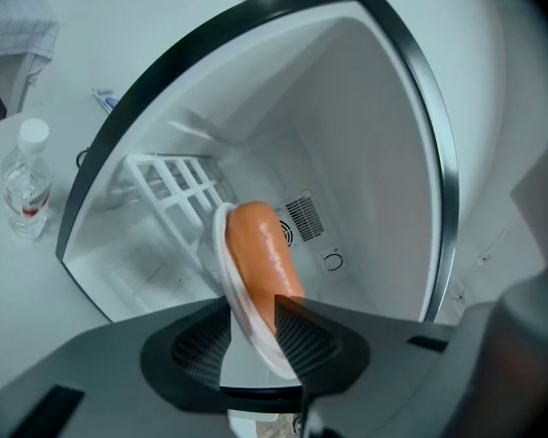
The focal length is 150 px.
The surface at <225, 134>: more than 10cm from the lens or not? Yep
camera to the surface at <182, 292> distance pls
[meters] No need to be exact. 0.32m
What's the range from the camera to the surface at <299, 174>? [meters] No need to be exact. 0.28m
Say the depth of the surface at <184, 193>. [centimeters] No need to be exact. 11cm
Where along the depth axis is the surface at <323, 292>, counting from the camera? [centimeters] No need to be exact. 35cm
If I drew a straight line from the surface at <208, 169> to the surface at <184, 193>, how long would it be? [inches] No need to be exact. 3in
